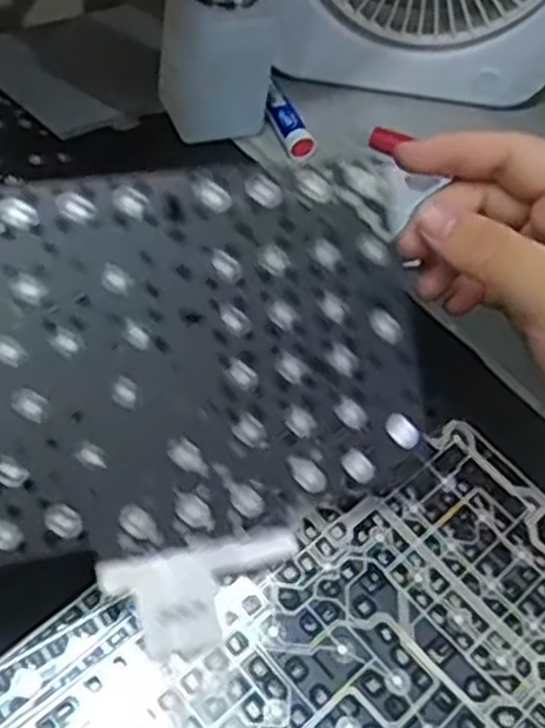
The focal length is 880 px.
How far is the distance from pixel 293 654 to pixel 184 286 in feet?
0.417

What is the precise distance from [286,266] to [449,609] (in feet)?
0.435

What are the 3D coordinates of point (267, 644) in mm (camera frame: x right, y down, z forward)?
(-2, 92, 292)

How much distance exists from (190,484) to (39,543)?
0.052 m

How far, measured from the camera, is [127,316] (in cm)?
29.4

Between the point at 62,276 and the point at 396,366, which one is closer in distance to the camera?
the point at 62,276

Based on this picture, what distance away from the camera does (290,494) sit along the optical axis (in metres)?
0.306

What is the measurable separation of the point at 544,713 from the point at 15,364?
8.12 inches

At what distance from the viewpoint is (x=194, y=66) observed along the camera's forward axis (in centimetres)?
50.1

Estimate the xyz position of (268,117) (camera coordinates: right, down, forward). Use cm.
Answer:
(-0.2, -15.1, 54.1)

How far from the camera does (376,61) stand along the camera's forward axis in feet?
1.868

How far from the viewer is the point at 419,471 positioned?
0.340m

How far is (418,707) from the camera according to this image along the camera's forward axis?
0.953 ft

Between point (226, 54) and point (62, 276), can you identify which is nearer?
point (62, 276)

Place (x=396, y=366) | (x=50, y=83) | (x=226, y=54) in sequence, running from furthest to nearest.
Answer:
(x=50, y=83) > (x=226, y=54) > (x=396, y=366)

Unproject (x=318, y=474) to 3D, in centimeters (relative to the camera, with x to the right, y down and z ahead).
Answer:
(1.6, 3.8, 30.9)

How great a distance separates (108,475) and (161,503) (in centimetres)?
2.0

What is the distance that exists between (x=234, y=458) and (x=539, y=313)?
0.115 m

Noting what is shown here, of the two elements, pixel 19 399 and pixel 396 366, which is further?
pixel 396 366

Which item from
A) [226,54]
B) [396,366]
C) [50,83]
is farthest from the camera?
[50,83]

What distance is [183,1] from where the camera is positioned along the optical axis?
0.485 m

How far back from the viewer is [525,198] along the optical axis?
329mm

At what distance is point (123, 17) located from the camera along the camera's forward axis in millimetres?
624
